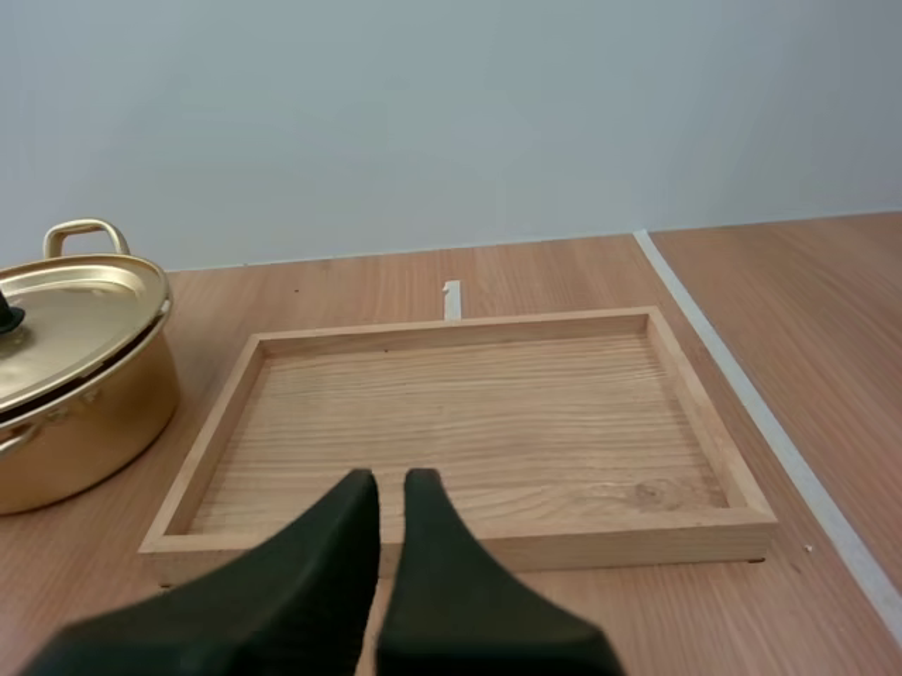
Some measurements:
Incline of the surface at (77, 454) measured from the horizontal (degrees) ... 78
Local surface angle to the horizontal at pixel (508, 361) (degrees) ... 2
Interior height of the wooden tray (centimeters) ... 1.6
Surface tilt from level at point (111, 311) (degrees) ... 2
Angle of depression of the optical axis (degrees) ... 35
